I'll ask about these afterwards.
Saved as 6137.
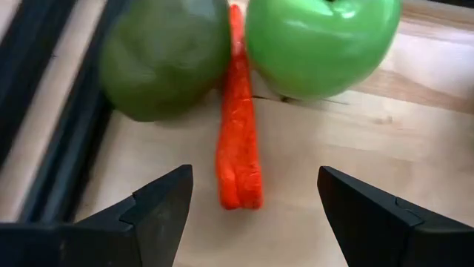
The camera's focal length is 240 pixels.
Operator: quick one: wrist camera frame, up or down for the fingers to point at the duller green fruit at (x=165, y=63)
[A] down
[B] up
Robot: B
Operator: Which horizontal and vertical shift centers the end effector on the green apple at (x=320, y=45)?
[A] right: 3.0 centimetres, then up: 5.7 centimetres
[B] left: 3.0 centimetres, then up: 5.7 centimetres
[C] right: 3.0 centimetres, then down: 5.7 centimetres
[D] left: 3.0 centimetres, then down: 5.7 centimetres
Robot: A
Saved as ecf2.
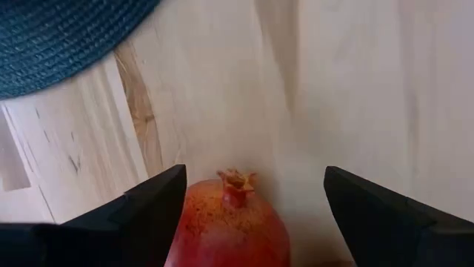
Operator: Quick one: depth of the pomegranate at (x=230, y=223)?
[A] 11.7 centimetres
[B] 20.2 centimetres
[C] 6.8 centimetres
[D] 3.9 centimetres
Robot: A
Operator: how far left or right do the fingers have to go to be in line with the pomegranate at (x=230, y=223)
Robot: left: 1.4 centimetres
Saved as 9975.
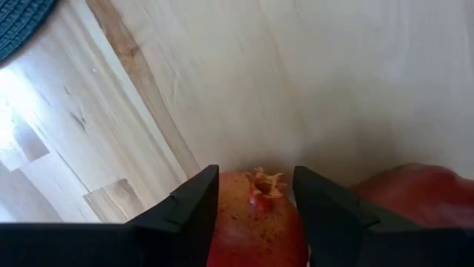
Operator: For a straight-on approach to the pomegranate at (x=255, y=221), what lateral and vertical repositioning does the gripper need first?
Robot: left: 0.3 centimetres, then down: 1.5 centimetres
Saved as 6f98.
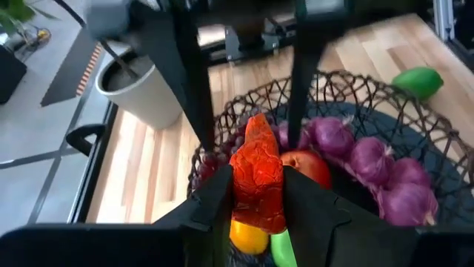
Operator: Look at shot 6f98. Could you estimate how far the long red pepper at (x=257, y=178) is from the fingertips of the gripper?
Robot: 1.7 centimetres
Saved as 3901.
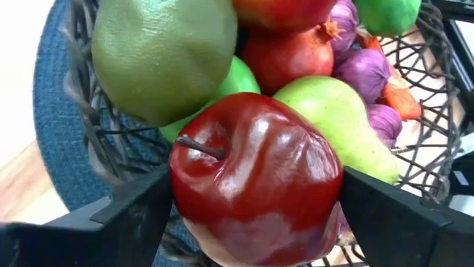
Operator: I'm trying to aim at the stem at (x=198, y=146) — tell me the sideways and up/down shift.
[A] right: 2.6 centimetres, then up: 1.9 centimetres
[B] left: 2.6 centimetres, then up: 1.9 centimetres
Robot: B
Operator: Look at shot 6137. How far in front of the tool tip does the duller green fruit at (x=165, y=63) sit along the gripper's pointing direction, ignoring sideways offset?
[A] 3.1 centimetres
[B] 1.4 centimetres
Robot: A
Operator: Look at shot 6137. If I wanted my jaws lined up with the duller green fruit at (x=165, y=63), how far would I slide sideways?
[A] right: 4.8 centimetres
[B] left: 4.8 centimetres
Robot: B
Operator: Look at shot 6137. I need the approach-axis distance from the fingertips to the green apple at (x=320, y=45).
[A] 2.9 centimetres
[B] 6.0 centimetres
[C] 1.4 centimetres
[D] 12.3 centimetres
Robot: A
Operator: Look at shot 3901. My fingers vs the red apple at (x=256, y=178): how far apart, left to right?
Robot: left: 0.4 centimetres
